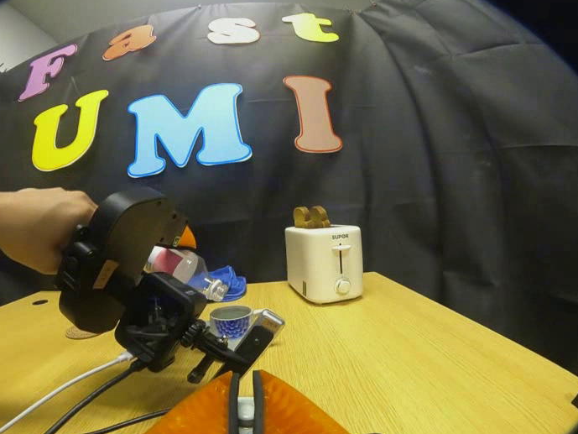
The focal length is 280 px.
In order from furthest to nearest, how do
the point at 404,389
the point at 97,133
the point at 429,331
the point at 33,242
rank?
1. the point at 97,133
2. the point at 429,331
3. the point at 404,389
4. the point at 33,242

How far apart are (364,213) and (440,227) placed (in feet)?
0.763

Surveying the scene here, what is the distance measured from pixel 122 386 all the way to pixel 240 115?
781 millimetres

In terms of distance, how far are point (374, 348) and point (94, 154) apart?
0.894 m

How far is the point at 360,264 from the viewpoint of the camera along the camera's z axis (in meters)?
0.518

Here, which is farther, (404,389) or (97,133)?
(97,133)

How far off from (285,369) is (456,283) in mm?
570

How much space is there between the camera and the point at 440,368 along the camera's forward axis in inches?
8.99

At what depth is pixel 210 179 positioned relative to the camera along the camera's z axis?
2.331ft

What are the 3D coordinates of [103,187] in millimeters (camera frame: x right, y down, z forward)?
(-532, -121, 649)

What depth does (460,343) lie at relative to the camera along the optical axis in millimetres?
276

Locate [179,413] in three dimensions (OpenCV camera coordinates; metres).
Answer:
(-0.041, 0.090, 0.074)

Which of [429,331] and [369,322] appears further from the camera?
[369,322]

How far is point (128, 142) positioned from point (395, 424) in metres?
0.900

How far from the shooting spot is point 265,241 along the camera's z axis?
2.374 ft

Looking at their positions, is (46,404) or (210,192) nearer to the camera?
(46,404)

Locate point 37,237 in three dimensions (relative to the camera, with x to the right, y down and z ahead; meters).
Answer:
(-0.166, 0.007, 0.120)

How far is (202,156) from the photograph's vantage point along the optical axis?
711 millimetres

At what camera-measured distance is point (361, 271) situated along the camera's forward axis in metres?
0.520

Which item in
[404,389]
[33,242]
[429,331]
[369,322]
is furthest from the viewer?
[369,322]

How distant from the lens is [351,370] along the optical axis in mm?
258

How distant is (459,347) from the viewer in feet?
0.874

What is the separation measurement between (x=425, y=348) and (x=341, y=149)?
65.1cm
